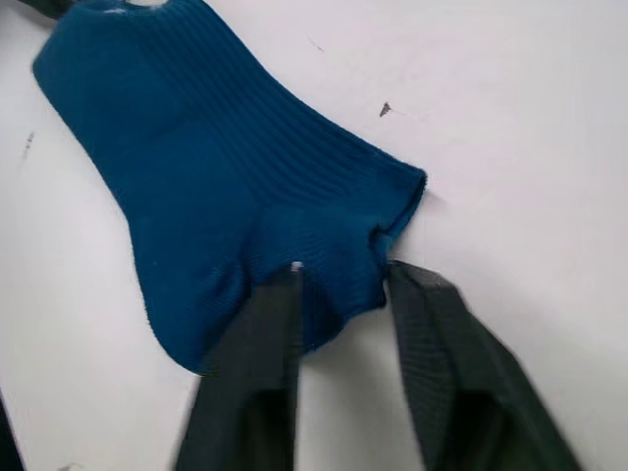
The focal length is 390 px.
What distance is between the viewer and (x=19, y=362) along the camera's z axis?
12.5cm

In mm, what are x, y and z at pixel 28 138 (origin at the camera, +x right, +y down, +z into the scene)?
(-126, -43, 166)

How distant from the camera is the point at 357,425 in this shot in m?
0.09

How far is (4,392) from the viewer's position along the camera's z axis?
0.12m

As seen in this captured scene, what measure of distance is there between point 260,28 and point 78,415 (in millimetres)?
164

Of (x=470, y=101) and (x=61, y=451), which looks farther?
(x=470, y=101)

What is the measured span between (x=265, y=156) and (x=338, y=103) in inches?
1.42

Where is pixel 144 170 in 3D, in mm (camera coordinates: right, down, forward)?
(-64, -24, 142)

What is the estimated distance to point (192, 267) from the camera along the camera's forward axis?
0.379 ft

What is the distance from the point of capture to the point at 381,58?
0.499 feet

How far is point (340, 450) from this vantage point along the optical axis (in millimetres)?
85

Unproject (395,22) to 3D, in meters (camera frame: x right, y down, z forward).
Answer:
(0.034, -0.090, 0.159)

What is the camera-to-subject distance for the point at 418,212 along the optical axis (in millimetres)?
121

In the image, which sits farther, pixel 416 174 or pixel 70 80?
pixel 70 80

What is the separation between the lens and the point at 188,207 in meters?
0.13

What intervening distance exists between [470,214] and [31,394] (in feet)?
0.49

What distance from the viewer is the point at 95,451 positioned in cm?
11.0

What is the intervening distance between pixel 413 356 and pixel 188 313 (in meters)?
0.06

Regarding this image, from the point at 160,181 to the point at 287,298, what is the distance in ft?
0.28

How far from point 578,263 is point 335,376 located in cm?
7.7

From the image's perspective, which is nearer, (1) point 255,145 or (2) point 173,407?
(2) point 173,407
